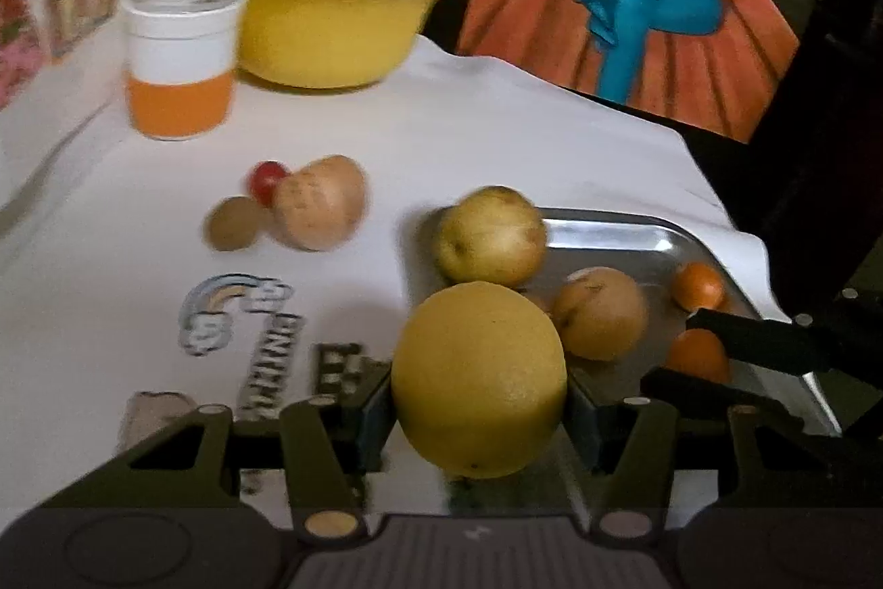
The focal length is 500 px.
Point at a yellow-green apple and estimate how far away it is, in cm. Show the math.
Position in the image: (491, 234)
Endpoints: (436, 231), (547, 241)
Size in the image = √((547 - 436)² + (241 - 231)²) = 111 px
Physical size ≈ 5.3 cm
Depth = focal length × physical size / size in the image = 500 × 5.3 / 111 = 23.9 cm
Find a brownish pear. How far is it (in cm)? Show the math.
Position in the image: (599, 322)
Endpoints: (583, 269), (618, 358)
Size in the image = √((618 - 583)² + (358 - 269)²) = 96 px
Physical size ≈ 4.6 cm
Depth = focal length × physical size / size in the image = 500 × 4.6 / 96 = 24.0 cm
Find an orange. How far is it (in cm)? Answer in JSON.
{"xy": [697, 285], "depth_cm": 27.7}
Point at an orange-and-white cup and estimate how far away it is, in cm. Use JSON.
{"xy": [180, 59], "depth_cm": 25.2}
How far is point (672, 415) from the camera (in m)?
0.10
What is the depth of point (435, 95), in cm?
43.5
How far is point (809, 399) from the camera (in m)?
0.23
